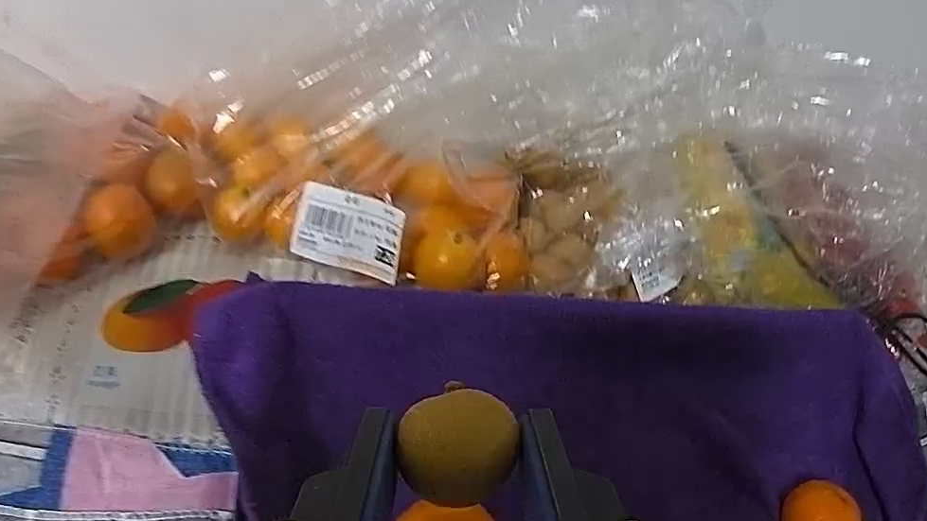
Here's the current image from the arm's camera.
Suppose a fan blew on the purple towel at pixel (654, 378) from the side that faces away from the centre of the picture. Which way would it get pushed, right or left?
left
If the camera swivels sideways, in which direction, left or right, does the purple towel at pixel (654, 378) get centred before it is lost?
right
